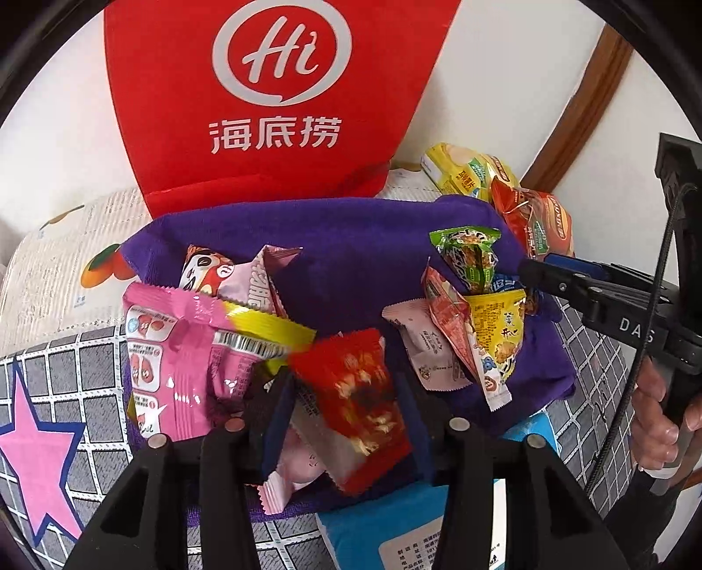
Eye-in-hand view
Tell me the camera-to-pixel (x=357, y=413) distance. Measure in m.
Approximately 0.097 m.
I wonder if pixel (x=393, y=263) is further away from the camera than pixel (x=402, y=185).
No.
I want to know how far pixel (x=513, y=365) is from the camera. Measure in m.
Approximately 0.183 m.
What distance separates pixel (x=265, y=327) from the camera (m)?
Approximately 0.122 m.
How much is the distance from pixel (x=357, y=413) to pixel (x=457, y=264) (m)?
Approximately 0.179 m.
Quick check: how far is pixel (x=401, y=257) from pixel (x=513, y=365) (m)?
Approximately 0.136 m.
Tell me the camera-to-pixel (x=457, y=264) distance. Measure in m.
Approximately 0.226 m.
